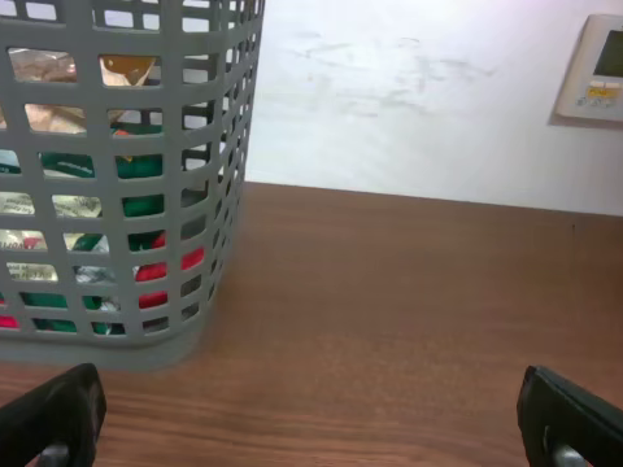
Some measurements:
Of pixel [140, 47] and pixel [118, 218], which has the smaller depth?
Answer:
Pixel [140, 47].
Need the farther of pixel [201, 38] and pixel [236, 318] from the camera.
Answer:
Pixel [236, 318].
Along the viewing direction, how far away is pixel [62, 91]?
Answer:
Approximately 17.1 cm.
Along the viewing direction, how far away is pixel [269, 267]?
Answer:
Approximately 43.6 cm.
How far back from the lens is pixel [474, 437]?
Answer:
Approximately 28.4 cm.
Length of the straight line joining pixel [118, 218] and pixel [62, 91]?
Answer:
Approximately 6.7 cm.
